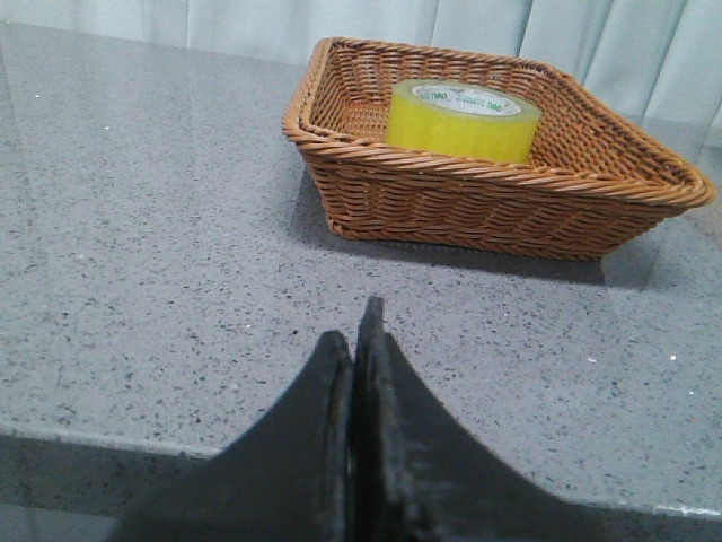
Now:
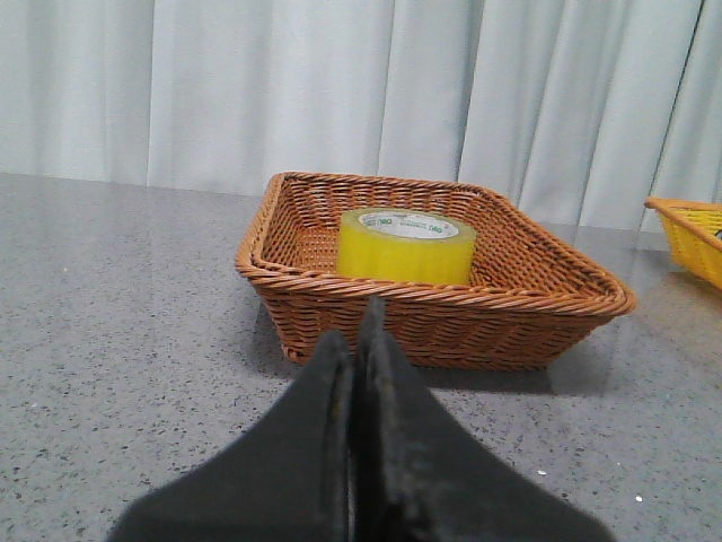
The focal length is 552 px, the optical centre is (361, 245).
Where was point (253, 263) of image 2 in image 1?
[301, 127]
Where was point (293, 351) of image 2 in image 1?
[338, 224]
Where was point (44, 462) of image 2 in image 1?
[92, 310]
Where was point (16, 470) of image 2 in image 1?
[65, 315]
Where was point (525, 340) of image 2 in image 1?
[585, 228]
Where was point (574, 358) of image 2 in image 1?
[631, 252]
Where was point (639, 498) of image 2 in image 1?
[692, 392]
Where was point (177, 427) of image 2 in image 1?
[223, 287]
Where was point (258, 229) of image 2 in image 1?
[306, 94]
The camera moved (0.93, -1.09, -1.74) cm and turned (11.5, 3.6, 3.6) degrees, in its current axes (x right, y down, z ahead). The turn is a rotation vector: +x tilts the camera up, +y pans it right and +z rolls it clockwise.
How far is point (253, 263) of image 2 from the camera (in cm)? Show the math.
In image 1: (301, 127)
Lens distortion: small
Corrected for the turn = (301, 127) rotated by (-11.5, -3.6, -3.6) degrees = (263, 244)
Shift in y = 244 - 263 = -19 px
Pixels from centre = 244 - 245 = -1 px
Depth = (focal length * move down - pixels from centre * move ahead) / shift = (552 * (-1.09) - (-1) * (-1.74)) / (-19) = (-601.68 - 1.74) / (-19) = -603.42 / (-19) = 31.8 cm
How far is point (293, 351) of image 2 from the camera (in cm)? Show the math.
In image 1: (338, 224)
Lens distortion: small
Corrected for the turn = (338, 224) rotated by (-11.5, -3.6, -3.6) degrees = (305, 338)
Shift in y = 338 - 351 = -13 px
Pixels from centre = 338 - 245 = 93 px
Depth = (focal length * move down - pixels from centre * move ahead) / shift = (552 * (-1.09) - 93 * (-1.74)) / (-13) = (-601.68 - (-161.82)) / (-13) = -439.86 / (-13) = 33.8 cm
